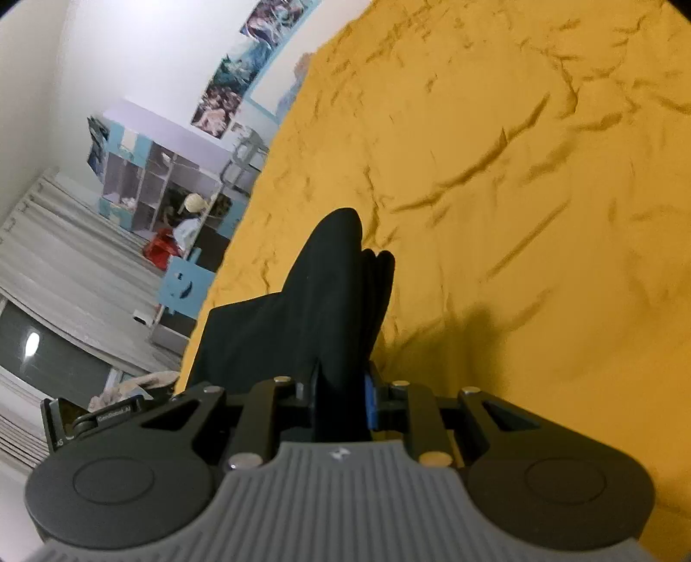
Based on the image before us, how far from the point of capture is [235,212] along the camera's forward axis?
7.097 ft

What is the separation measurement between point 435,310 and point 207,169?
2.28 meters

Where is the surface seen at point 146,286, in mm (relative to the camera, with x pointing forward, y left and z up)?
(2566, 1790, 36)

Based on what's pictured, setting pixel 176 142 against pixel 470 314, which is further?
pixel 176 142

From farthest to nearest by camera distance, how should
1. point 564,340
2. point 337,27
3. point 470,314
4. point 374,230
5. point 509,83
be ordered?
point 337,27 > point 374,230 > point 509,83 > point 470,314 > point 564,340

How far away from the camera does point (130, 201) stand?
233.3 cm

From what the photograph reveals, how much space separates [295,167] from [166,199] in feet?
6.91

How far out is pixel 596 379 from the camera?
11.9cm

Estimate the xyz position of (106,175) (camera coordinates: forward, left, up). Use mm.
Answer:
(2080, 2008, 980)

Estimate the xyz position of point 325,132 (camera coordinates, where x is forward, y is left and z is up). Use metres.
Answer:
(1.026, 0.057, 0.545)

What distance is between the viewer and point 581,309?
145 mm

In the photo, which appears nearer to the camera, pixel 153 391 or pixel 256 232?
pixel 256 232

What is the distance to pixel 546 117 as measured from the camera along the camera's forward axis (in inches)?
9.34

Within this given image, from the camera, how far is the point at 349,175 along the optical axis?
62.4cm

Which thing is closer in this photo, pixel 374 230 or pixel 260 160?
pixel 374 230

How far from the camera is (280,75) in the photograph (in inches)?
65.52

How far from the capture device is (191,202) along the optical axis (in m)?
2.05

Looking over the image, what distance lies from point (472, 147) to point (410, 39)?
0.77 m

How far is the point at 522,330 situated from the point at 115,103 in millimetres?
2776

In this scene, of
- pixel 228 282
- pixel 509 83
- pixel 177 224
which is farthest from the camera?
pixel 177 224

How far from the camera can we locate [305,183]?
0.88 metres

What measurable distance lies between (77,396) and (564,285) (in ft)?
10.20

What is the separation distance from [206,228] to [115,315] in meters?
1.13
